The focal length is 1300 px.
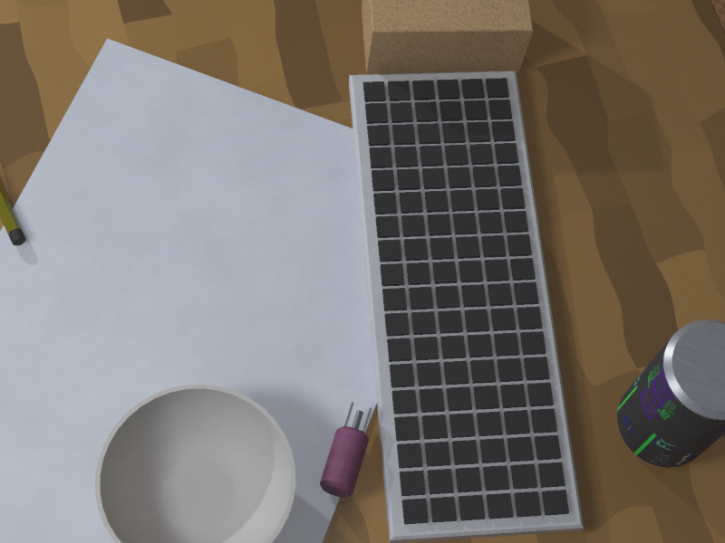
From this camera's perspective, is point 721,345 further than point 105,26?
No

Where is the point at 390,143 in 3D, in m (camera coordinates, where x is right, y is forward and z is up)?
(0.021, 0.971, 0.096)

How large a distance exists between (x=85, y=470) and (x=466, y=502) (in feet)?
0.84

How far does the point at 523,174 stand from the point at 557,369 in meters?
0.15

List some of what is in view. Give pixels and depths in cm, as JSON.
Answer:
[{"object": "charger", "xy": [345, 457], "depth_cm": 85.9}, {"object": "bowl", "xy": [196, 470], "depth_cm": 87.2}]

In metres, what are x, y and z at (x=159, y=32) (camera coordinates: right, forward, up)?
(-0.158, 1.014, 0.187)

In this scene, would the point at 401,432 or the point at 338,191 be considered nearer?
the point at 401,432

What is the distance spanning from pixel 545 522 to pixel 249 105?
0.38 m

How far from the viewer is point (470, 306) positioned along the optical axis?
925mm

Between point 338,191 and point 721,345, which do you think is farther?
point 338,191

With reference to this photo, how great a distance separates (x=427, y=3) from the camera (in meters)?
0.97

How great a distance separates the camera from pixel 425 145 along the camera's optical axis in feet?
3.20

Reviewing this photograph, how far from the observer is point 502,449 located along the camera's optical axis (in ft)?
2.90

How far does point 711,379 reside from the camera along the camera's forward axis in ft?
2.63

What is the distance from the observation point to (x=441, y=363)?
0.91 m

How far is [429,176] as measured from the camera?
3.158ft

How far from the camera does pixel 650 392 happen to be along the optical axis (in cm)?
83.6

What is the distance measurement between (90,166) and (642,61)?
441 mm
